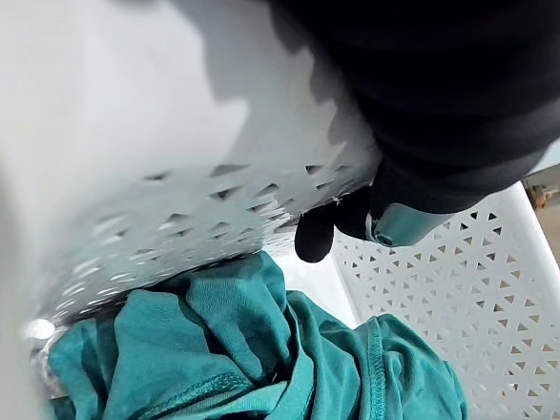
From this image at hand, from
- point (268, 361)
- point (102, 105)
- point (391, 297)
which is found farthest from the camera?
point (391, 297)

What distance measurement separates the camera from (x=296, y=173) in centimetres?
7.0

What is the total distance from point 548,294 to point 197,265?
0.752ft

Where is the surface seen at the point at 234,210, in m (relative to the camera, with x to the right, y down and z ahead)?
(-0.013, 0.000, 0.080)

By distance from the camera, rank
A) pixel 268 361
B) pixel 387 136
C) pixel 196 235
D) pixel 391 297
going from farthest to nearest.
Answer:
pixel 391 297
pixel 268 361
pixel 196 235
pixel 387 136

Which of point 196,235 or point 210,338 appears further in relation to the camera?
point 210,338

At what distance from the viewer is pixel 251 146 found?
0.178 ft

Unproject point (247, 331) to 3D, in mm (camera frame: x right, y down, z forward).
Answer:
(-14, 51, 121)

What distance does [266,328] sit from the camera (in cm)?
12.0

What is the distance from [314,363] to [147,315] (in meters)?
0.071

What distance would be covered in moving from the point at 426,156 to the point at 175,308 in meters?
0.108

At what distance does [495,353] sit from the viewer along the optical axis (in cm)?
22.1

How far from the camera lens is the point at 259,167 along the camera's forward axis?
0.061m

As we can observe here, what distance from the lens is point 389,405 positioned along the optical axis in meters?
0.123

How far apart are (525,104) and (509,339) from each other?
0.242m

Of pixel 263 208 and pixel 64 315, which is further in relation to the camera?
pixel 64 315

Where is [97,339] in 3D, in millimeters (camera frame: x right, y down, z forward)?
(-80, 57, 129)

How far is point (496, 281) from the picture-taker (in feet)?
0.676

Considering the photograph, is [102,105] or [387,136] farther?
[387,136]

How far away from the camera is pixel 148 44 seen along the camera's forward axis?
40 mm

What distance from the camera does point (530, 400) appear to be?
0.212 m

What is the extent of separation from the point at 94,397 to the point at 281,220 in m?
0.102
